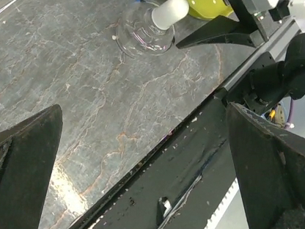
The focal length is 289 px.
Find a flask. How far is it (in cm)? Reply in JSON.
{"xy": [144, 34], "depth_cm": 35.2}
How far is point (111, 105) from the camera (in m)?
0.355
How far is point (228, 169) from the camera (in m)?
0.431
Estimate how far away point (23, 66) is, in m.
0.309
